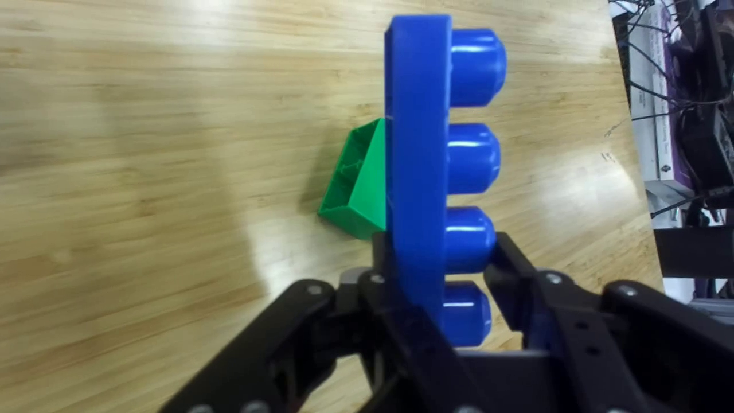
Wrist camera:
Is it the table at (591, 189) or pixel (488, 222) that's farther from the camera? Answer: Between the table at (591, 189) and pixel (488, 222), the one lying at greater depth is the table at (591, 189).
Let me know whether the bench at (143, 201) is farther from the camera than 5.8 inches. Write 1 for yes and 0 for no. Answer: 1
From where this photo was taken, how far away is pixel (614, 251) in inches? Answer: Judging by eye, pixel (614, 251) is 20.5 inches from the camera.
